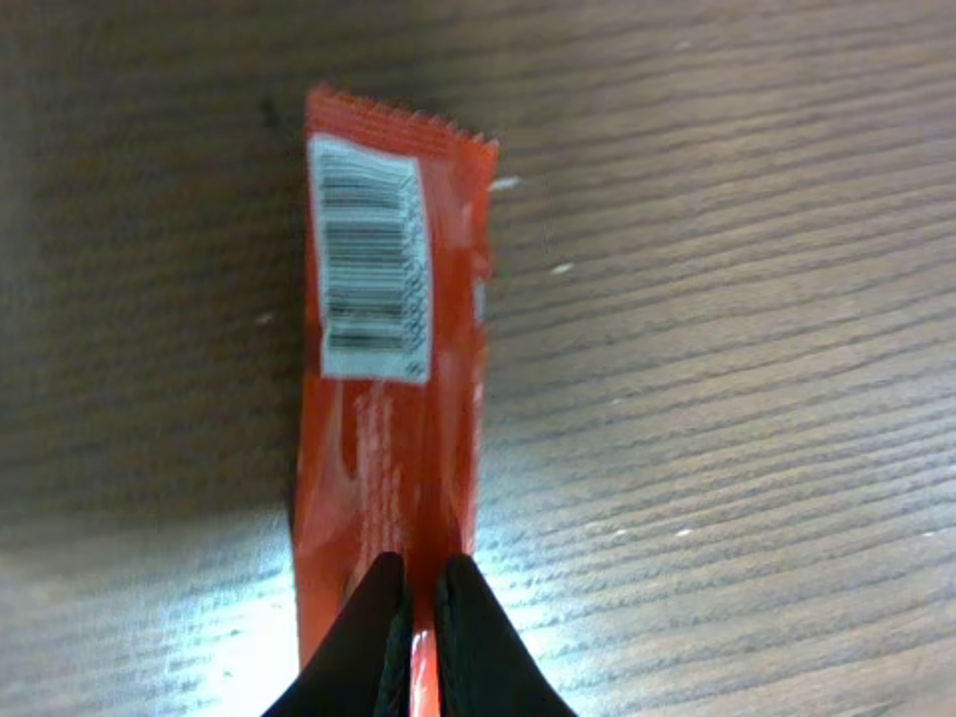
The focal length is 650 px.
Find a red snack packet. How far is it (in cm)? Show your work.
Pixel: (399, 168)
Edges: (302, 400), (480, 405)
Size in the image = √((480 - 302)² + (405 - 400)²) = 178 px
Physical size ≈ 2.8 cm
Depth = focal length × physical size / size in the image = 650 × 2.8 / 178 = 10.2 cm
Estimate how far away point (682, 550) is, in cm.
12.7
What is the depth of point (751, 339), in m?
0.12
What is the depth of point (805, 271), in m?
0.12
